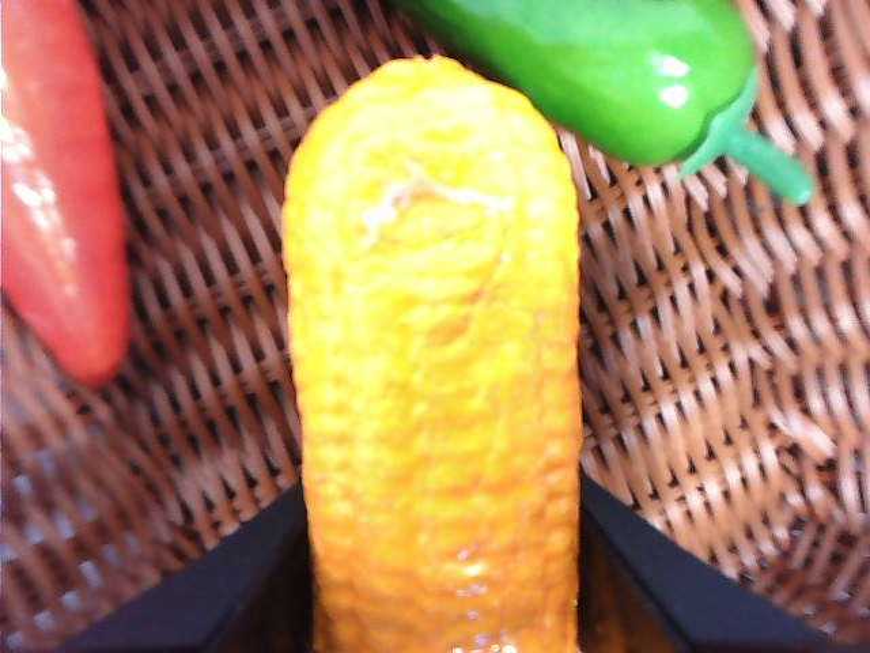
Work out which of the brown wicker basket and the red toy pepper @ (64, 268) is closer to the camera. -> The red toy pepper is in front.
